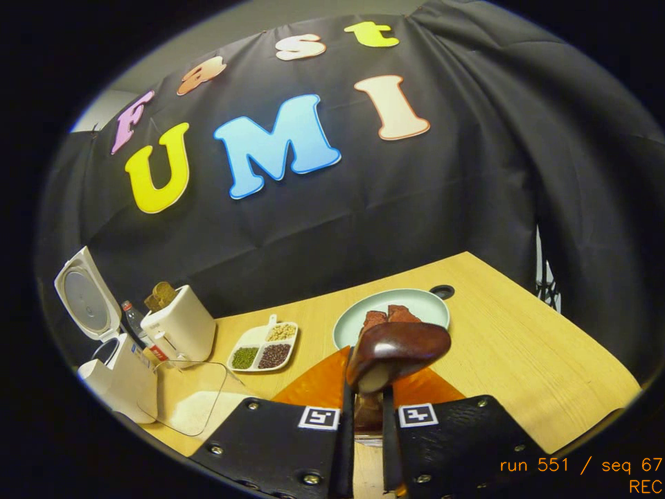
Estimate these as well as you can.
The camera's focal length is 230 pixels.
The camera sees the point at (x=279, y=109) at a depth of 53.8 cm.
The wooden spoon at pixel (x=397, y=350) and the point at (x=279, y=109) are 73.1 cm apart.
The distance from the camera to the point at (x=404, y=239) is 61.1 cm.
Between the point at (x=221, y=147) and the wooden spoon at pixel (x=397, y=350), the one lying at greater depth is the point at (x=221, y=147).
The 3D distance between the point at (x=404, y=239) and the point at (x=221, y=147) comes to 65.2 cm.
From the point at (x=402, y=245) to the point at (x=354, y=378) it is 57.4 cm.
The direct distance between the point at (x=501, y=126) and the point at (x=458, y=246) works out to 46.1 cm.
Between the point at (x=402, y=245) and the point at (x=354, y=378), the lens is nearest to the point at (x=354, y=378).
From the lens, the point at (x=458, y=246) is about 59.2 cm away.
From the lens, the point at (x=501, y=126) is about 41.1 cm away.
